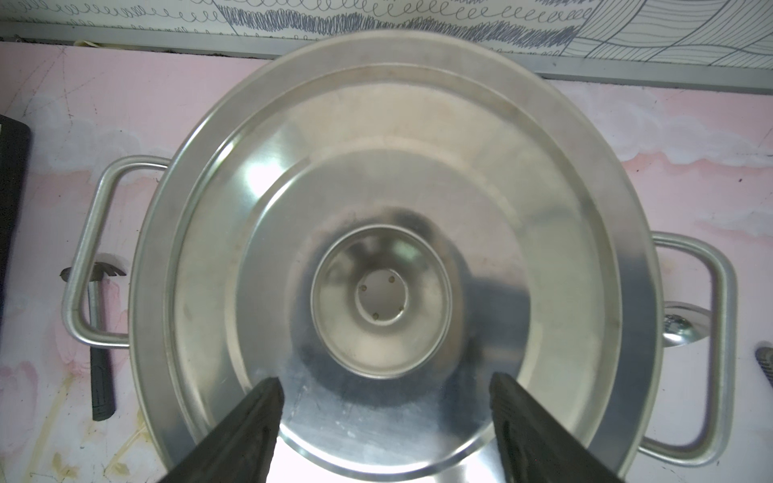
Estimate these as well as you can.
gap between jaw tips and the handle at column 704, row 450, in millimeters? 148
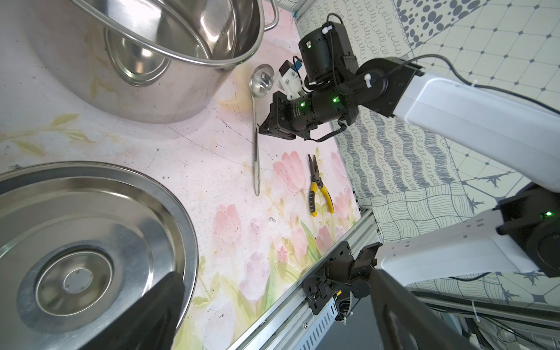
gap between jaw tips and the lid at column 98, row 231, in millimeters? 263
